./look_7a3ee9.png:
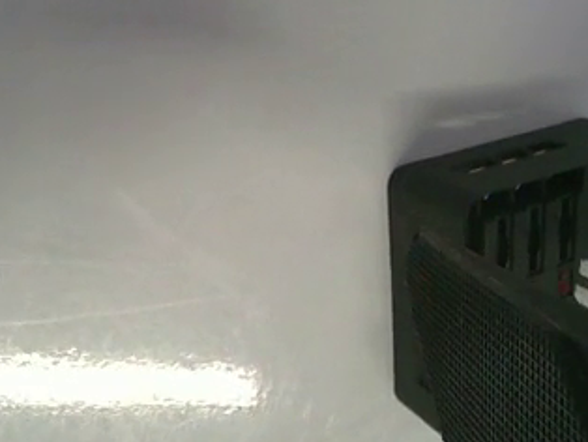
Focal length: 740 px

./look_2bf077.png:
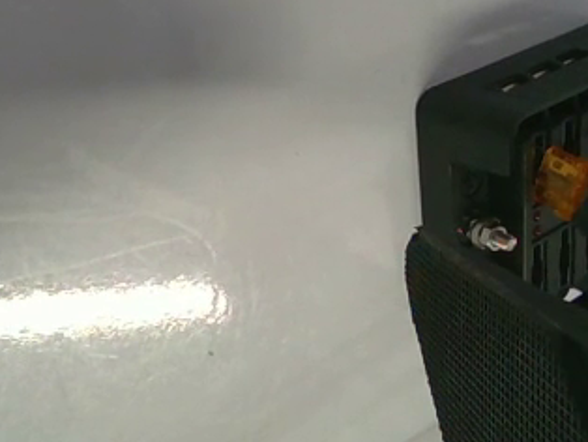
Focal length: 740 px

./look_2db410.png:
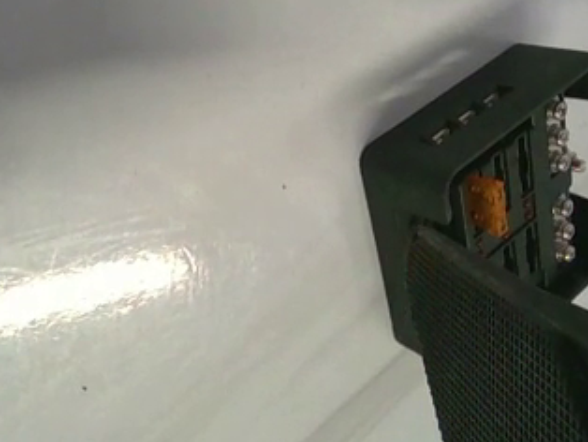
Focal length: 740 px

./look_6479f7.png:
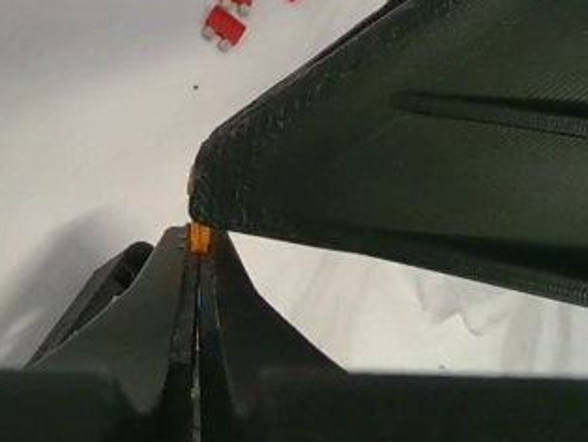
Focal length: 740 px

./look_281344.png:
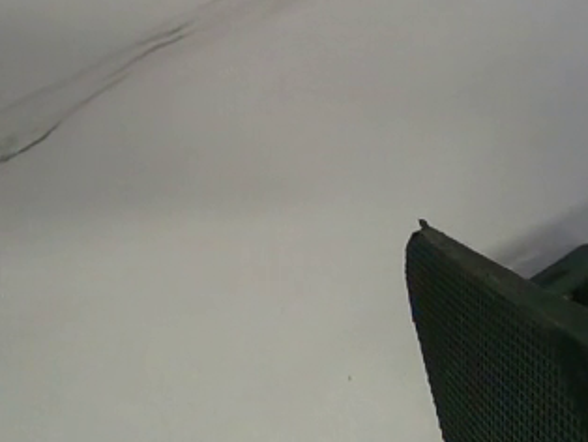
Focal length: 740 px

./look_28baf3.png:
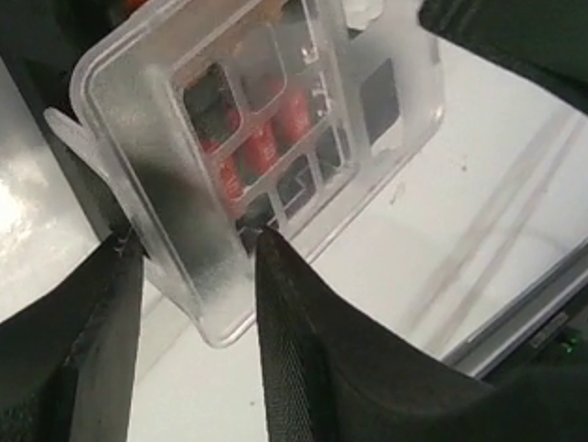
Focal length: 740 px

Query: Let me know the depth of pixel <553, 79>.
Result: 0.157 m
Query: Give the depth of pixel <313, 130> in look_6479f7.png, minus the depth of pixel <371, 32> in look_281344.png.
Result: -0.192 m
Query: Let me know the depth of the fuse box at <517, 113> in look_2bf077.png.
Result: 0.190 m
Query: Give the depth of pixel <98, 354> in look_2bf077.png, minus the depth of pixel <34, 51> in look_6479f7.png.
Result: -0.104 m
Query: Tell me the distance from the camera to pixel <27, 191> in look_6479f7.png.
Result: 0.263 m
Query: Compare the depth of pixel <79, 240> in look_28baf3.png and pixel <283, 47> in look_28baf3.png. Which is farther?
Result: pixel <79, 240> in look_28baf3.png
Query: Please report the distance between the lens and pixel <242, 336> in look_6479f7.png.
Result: 0.091 m
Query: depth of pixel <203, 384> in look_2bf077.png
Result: 0.203 m
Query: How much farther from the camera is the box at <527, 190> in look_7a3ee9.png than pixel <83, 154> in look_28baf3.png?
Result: 0.074 m
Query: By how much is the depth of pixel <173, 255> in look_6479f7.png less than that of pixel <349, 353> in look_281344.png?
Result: 0.155 m
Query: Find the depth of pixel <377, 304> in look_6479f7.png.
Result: 0.347 m
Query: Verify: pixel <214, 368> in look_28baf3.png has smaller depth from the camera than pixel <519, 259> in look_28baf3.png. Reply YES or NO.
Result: YES
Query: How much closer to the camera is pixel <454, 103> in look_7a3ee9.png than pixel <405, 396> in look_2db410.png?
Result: 0.064 m
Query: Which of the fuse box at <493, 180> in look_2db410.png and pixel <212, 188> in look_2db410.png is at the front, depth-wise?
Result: pixel <212, 188> in look_2db410.png
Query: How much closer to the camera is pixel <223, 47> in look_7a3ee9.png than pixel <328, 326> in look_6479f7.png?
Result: 0.143 m
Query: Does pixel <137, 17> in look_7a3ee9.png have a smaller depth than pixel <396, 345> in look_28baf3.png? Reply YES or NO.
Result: NO
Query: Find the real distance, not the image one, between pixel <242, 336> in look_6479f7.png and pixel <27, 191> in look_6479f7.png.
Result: 0.197 m
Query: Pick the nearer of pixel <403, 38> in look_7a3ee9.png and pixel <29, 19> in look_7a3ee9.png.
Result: pixel <29, 19> in look_7a3ee9.png
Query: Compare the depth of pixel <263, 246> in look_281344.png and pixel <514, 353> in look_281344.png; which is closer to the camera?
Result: pixel <514, 353> in look_281344.png
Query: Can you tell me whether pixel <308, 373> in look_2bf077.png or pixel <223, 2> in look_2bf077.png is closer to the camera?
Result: pixel <223, 2> in look_2bf077.png
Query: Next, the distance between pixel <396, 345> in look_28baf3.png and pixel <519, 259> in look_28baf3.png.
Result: 0.338 m
